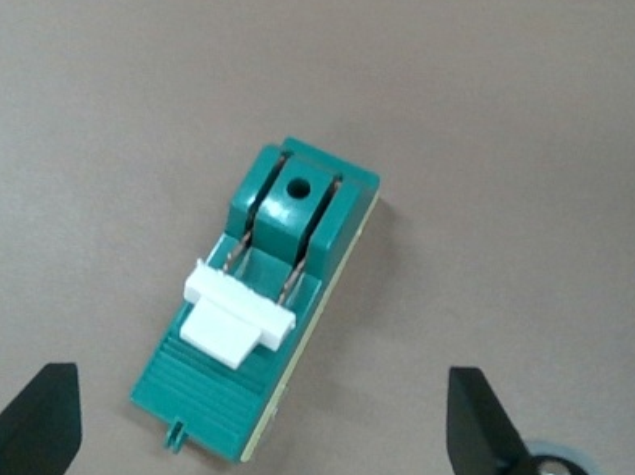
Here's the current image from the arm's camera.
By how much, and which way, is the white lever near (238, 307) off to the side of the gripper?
Approximately 0.4 in left.
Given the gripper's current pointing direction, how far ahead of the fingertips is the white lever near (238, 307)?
1.7 in in the pointing direction.
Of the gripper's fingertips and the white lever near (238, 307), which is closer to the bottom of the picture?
The gripper's fingertips are nearer the bottom of the picture than the white lever near (238, 307).
